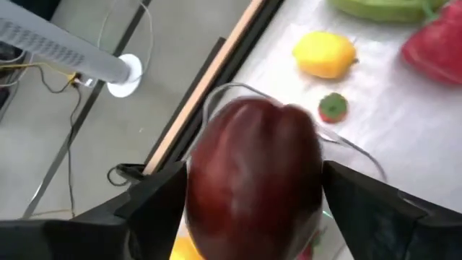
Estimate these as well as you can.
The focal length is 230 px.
how far r the fingers from the red pepper at pixel (432, 50)
a: 229 millimetres
b: 498 millimetres

a: 229 millimetres

In 3D, how far are the fingertips from the red fruit at pixel (254, 199)? A rough figure will do.

26 millimetres

